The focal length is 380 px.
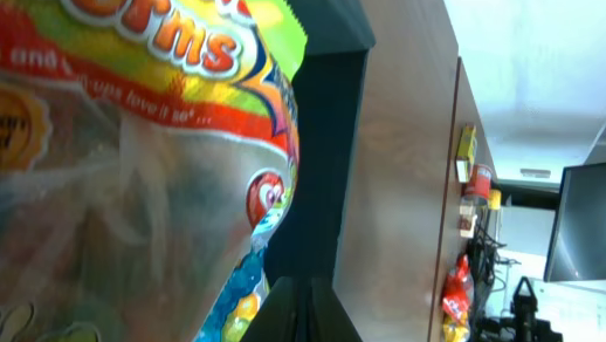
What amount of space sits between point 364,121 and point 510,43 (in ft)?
2.014

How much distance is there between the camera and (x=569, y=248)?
4.480ft

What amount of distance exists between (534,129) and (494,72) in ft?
1.505

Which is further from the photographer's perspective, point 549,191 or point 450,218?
point 549,191

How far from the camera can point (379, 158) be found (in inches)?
18.42

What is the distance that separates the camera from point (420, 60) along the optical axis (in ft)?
1.942

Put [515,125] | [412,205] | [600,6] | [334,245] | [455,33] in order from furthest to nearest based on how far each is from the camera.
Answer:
[515,125] > [455,33] > [600,6] > [412,205] > [334,245]

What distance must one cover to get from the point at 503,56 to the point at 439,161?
33.1 cm

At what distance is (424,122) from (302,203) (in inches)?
19.56

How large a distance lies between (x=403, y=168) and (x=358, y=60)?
0.371m

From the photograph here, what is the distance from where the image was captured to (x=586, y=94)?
1005mm

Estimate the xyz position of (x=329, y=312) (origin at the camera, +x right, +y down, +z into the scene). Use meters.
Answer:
(0.005, 0.027, 0.073)

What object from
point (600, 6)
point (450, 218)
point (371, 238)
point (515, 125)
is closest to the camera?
point (371, 238)

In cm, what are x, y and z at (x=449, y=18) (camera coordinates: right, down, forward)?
(29.8, -31.0, 76.1)

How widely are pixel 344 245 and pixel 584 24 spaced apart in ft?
2.293

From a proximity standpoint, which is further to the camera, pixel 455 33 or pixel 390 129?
pixel 455 33

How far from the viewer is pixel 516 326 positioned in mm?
1152

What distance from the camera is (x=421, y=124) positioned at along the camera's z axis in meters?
0.631

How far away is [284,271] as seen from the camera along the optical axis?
0.661ft

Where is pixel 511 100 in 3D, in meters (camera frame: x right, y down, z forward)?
(0.607, -0.206, 1.097)

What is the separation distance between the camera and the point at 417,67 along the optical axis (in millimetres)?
582

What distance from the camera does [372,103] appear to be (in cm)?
43.3

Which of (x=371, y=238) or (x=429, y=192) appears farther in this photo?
(x=429, y=192)
